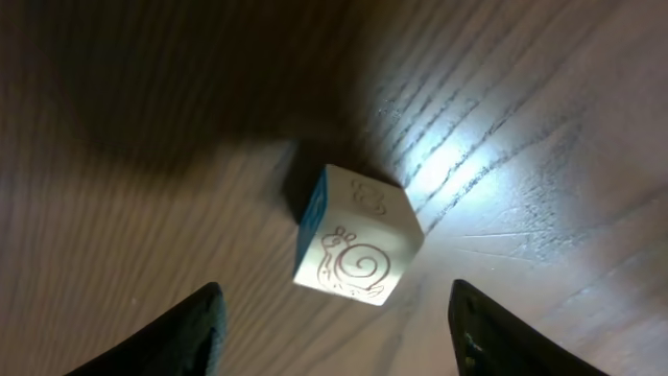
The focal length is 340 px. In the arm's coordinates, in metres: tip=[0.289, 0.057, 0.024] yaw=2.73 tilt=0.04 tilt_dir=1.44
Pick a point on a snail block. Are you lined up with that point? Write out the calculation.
Snail block: at (360, 238)
Where the gripper would land: (330, 289)
Gap right in the picture ≈ 0.008 m
Gap up in the picture ≈ 0.019 m
Picture right, in the arm's axes = (cos(yaw), sin(yaw)) = (cos(2.73), sin(2.73)) = (-0.916, 0.400)
Picture up, in the arm's axes = (-sin(yaw), cos(yaw)) = (-0.400, -0.916)
Move = gap right × picture right + gap up × picture up = 0.008 × (-0.916, 0.400) + 0.019 × (-0.400, -0.916) = (-0.015, -0.014) m
Goal = tip + move = (0.289, 0.057) + (-0.015, -0.014) = (0.274, 0.043) m
Distance to move = √((-0.015)² + (-0.014)²) = 0.021 m
Lined up (within 0.02 m)? 0.021 ≥ 0.02, so no
